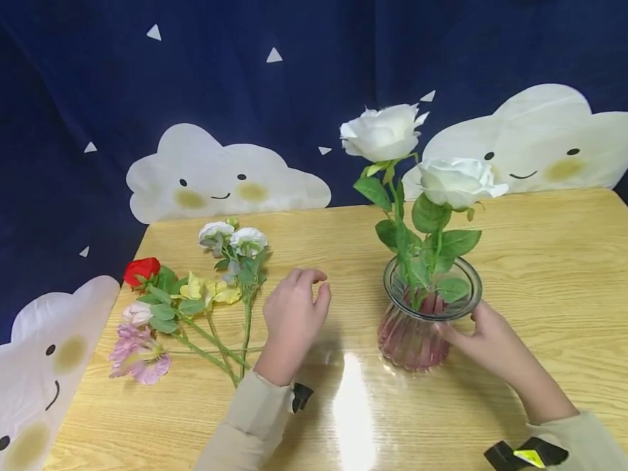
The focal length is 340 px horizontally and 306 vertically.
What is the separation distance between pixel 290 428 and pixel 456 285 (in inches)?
13.01

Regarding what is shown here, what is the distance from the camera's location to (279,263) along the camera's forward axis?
678mm

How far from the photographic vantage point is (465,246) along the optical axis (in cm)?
37.4

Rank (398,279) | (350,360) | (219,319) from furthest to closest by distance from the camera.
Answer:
(219,319) > (350,360) > (398,279)

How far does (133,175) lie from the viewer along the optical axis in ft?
2.26

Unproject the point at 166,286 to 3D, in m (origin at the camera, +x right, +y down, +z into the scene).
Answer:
(-0.297, 0.114, 0.667)

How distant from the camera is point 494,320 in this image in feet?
1.24

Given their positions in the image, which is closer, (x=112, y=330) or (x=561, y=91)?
(x=561, y=91)

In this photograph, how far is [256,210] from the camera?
0.77m

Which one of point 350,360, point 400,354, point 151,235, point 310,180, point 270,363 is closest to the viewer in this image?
point 270,363

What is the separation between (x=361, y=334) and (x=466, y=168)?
1.176 ft

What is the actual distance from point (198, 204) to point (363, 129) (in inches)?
21.33

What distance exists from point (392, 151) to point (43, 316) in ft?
1.81

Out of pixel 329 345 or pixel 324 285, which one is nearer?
pixel 324 285

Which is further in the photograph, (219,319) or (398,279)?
(219,319)

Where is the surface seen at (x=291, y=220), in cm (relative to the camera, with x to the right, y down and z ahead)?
(-5.2, -3.8, 76.6)

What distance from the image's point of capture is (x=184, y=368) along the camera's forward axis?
1.857ft

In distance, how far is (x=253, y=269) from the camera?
2.016 feet

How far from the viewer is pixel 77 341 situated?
1.857 feet

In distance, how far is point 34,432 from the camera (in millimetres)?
478

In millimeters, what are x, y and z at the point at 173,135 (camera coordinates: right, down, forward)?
(-260, -205, 611)

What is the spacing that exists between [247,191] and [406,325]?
0.44 metres

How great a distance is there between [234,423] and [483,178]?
0.36 m
